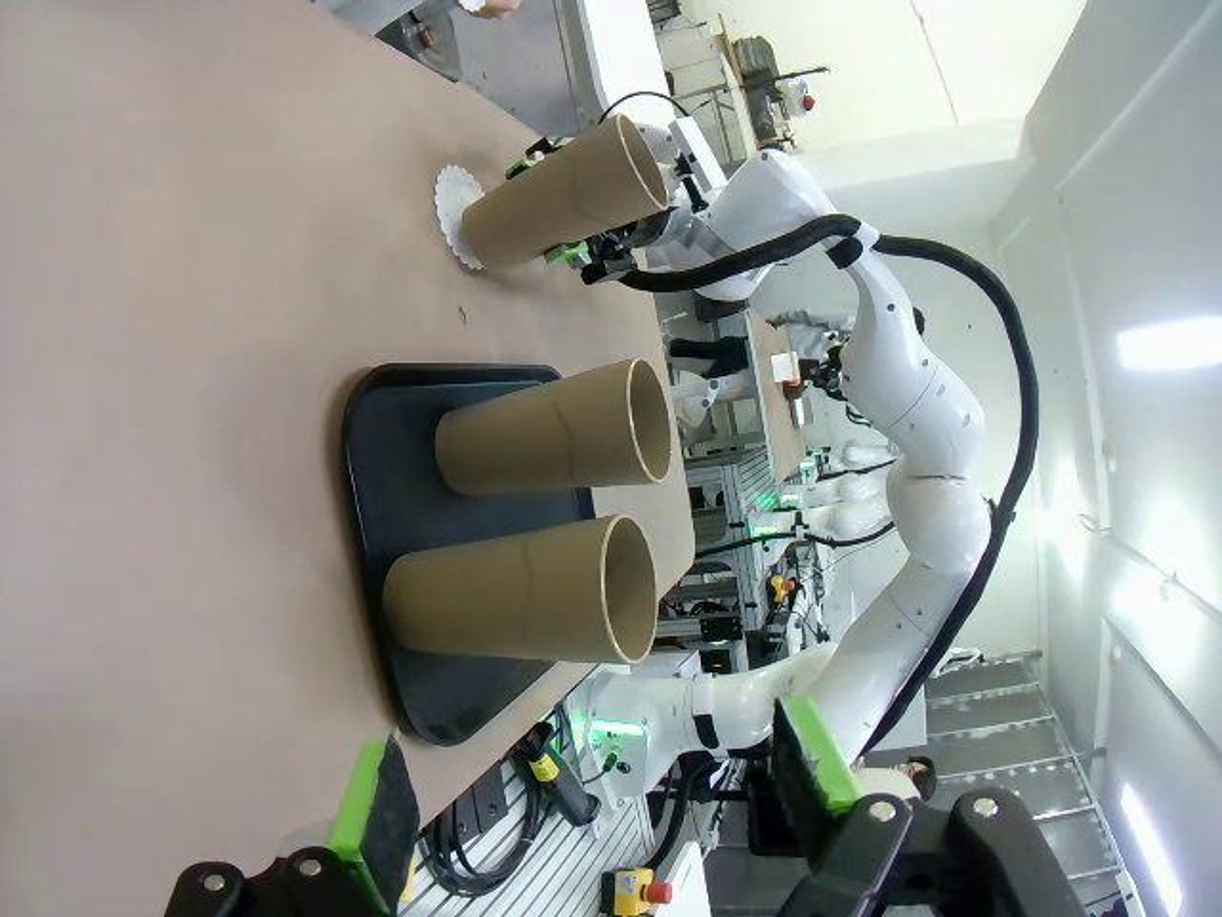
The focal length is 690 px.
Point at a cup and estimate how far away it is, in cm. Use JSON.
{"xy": [562, 593], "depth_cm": 36.3}
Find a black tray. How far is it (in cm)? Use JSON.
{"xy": [405, 511], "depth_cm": 45.8}
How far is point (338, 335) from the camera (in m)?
0.41
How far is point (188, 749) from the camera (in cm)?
27.5
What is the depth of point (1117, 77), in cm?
135.3
